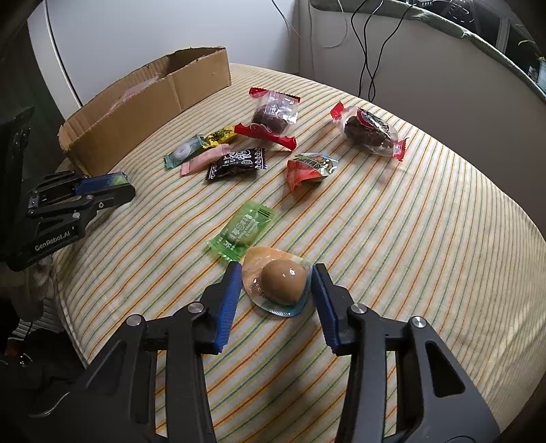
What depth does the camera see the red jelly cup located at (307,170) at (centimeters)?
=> 14.5
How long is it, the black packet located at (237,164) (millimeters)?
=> 49
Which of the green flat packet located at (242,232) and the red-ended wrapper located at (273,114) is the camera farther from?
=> red-ended wrapper
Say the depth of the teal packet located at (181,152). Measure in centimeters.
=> 18.5
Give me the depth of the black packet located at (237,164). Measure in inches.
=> 6.4
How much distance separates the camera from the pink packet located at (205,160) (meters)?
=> 0.174
